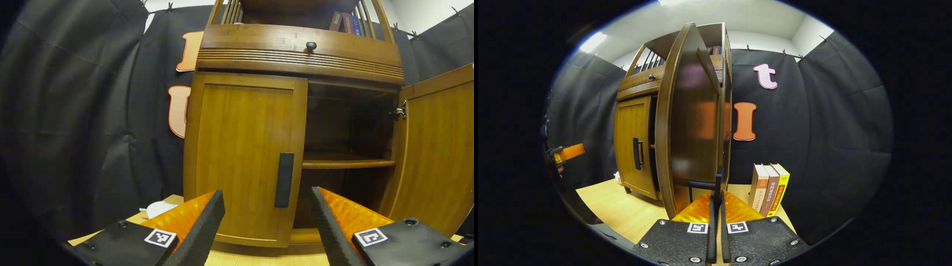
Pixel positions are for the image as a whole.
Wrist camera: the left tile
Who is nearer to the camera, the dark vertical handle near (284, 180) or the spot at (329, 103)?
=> the dark vertical handle near (284, 180)
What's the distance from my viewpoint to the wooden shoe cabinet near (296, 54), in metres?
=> around 0.390 m
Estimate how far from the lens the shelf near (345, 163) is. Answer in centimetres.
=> around 39.7 cm
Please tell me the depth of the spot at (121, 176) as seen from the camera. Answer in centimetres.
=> around 88.8 cm
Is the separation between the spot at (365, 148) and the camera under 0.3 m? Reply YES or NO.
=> NO
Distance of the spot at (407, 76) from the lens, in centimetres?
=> around 74.4 cm
